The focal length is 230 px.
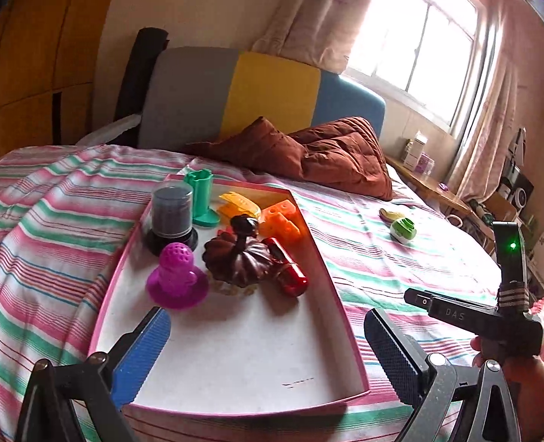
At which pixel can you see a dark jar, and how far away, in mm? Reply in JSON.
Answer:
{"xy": [172, 214], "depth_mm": 203}

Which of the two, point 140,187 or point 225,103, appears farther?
point 225,103

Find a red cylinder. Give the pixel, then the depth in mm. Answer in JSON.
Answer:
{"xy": [288, 267], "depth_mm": 219}

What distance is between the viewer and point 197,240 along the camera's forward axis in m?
0.246

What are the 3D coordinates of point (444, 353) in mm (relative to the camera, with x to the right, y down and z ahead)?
(217, 157, 193)

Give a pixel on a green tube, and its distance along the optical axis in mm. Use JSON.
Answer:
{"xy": [202, 199], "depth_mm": 274}

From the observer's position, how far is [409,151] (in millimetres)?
1119

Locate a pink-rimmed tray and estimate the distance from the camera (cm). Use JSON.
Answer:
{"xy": [238, 347], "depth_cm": 16.0}

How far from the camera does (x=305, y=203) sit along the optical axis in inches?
15.89

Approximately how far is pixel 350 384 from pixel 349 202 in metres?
0.397

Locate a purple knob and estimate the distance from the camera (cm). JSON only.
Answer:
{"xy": [176, 278], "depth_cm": 17.1}

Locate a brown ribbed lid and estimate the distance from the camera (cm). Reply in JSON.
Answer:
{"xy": [238, 258], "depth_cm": 19.4}

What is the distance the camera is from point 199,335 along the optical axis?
160 millimetres

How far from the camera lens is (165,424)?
0.094 metres

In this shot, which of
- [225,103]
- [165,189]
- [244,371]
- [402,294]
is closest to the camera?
[244,371]

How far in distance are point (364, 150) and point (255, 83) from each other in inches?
22.28

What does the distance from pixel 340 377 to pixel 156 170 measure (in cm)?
41.7

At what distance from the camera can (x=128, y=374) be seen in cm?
5.9

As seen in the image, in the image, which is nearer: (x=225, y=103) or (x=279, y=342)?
(x=279, y=342)

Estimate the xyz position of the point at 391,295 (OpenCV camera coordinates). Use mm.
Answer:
(158, 94, 265)

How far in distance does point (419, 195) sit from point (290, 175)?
0.852 metres

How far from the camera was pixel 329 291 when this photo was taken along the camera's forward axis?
206 mm

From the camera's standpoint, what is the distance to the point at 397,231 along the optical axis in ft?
1.322
